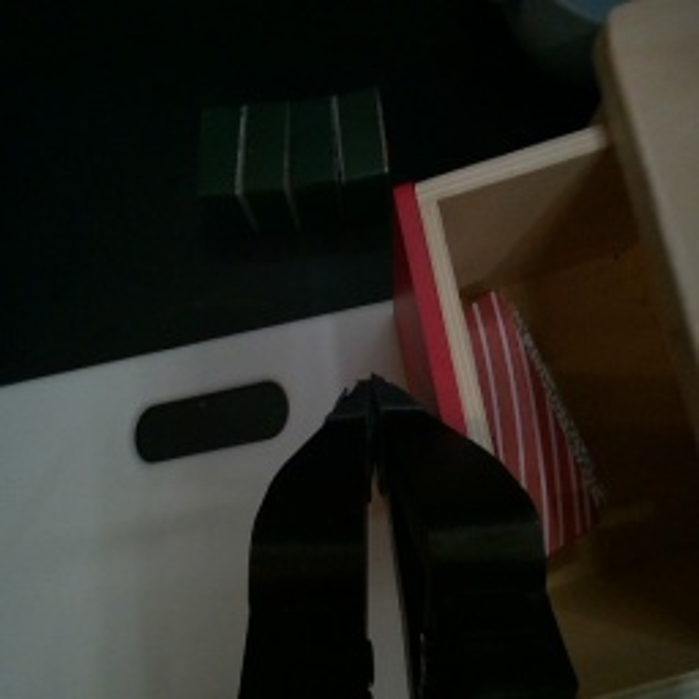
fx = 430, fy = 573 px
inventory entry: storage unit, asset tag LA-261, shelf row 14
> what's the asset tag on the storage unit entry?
it's LA-261
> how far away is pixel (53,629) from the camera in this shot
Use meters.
Roughly 0.192 m
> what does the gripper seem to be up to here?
handling an item in a drawer
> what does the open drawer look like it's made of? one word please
wood
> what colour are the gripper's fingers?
the gripper's fingers are black.
